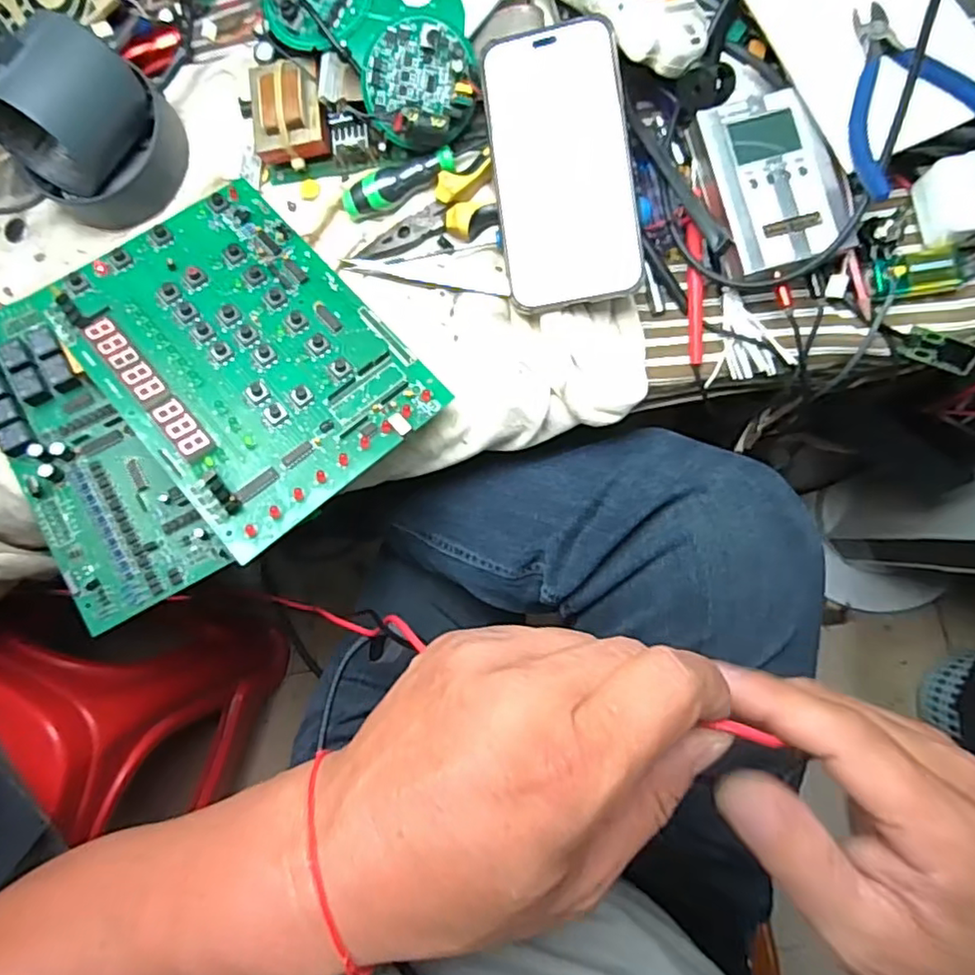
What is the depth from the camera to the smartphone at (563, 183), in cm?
37.3
